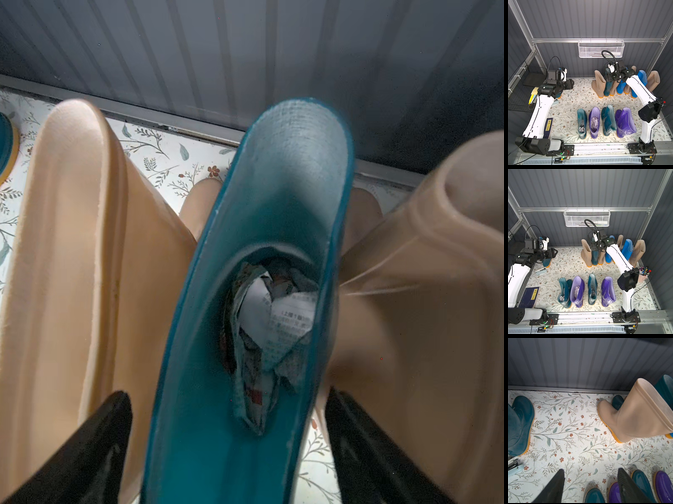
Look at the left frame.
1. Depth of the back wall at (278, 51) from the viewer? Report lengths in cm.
31.3 centimeters
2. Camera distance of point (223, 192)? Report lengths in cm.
10.0 centimeters
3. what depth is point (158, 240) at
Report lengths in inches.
6.2 inches
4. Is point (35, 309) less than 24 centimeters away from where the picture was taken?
Yes
